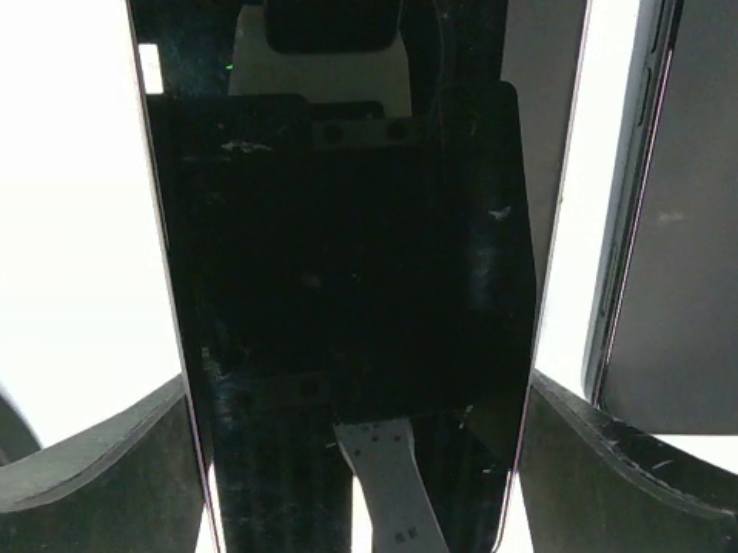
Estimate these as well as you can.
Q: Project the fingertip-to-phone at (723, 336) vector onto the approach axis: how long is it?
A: 0.3 in.
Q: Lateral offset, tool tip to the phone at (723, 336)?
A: Right 3.5 in.
